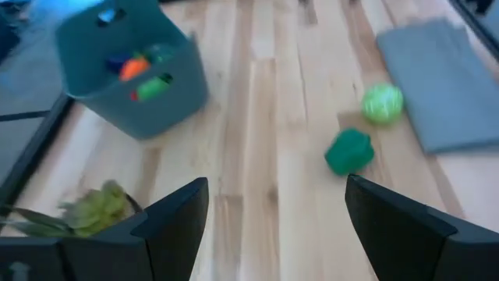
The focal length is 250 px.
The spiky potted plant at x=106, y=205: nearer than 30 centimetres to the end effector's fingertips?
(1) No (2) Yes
(2) Yes
